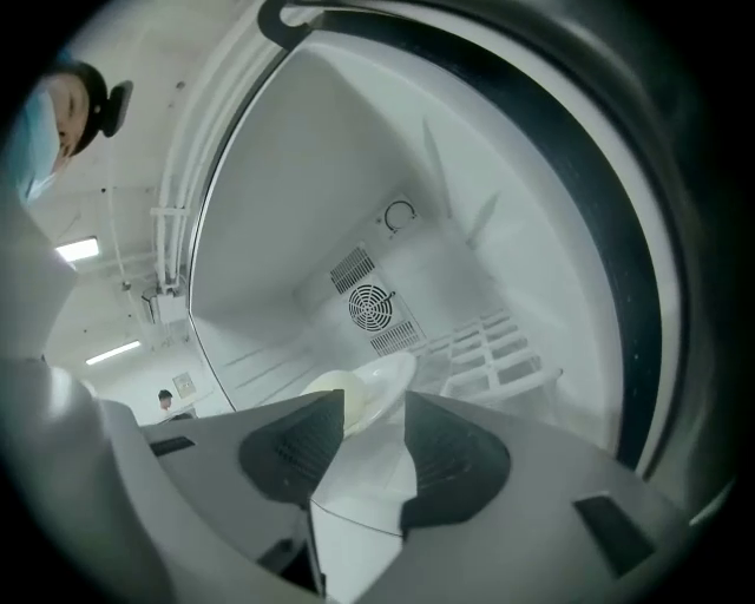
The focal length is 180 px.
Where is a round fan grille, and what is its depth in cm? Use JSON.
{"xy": [371, 307], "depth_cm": 28.9}
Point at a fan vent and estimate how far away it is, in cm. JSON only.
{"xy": [358, 264], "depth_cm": 29.2}
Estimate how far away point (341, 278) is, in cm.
31.4
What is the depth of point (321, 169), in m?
0.148
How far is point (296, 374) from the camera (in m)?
0.314
